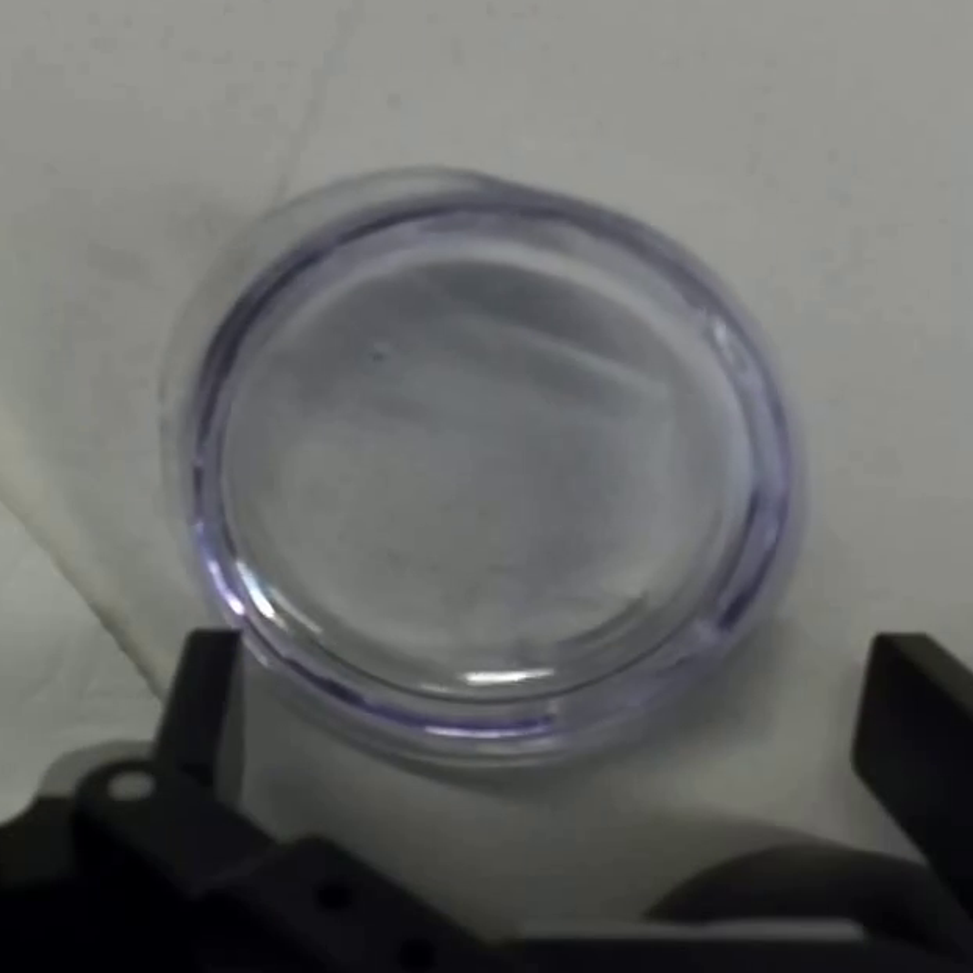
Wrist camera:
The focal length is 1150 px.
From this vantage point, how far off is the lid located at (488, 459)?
roughly 6 in
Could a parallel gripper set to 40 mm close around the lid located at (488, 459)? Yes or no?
no
